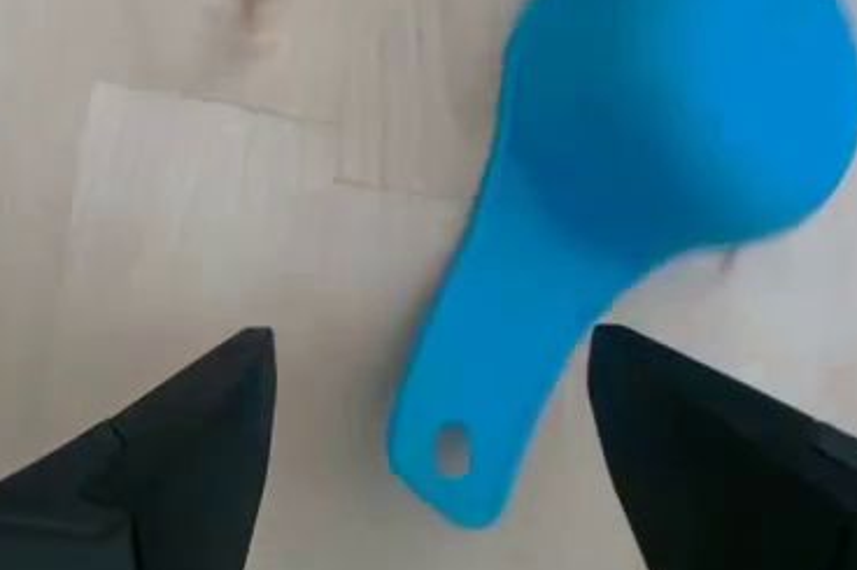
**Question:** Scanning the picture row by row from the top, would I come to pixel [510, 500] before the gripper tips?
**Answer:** No.

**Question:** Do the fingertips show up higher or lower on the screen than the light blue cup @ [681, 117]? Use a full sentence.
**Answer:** The fingertips are lower in the photo.

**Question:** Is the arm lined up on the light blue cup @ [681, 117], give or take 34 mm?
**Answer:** no

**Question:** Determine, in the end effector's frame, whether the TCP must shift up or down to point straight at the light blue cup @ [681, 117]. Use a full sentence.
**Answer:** In the end effector's frame, pointing straight at the light blue cup @ [681, 117] requires the gripper to move up.

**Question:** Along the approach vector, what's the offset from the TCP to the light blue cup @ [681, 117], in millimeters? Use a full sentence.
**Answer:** The remaining forward travel before the fingers are even with the light blue cup @ [681, 117] is 34 mm.

